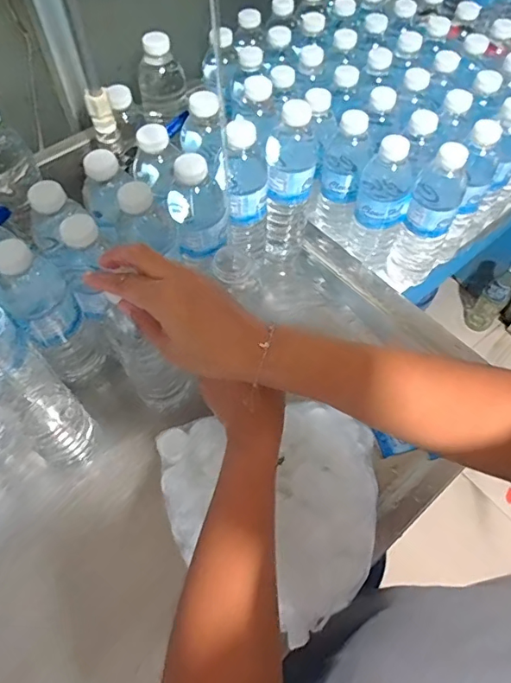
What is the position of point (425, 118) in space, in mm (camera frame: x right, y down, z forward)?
(197, -257, 555)

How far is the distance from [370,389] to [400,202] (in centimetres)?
31.8

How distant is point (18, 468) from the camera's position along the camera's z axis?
556 mm

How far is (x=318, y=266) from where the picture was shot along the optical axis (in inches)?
25.91

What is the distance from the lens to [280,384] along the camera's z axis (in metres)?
0.36

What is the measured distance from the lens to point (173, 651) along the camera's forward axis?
0.29 metres

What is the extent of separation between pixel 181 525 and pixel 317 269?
1.231ft

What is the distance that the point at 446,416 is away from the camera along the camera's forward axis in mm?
341

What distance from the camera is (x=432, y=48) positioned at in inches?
26.98

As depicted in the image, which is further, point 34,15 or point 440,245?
point 440,245

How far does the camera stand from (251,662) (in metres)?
0.28

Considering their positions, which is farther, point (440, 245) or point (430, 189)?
point (440, 245)

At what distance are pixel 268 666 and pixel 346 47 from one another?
71.3 centimetres

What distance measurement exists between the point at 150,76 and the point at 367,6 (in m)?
0.36

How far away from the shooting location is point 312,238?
2.233 feet

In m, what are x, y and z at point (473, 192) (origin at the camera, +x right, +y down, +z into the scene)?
(0.267, -0.183, 0.590)

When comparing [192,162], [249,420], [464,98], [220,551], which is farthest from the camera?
[464,98]

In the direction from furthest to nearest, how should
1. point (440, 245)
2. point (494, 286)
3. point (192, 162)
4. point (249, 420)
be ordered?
point (494, 286) > point (440, 245) > point (192, 162) > point (249, 420)

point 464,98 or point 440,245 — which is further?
point 440,245

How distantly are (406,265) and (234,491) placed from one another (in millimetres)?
466

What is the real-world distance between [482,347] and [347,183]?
1.20 m

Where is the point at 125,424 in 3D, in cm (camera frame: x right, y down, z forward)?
(-15.7, 9.9, 58.0)

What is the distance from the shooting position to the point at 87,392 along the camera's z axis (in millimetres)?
563
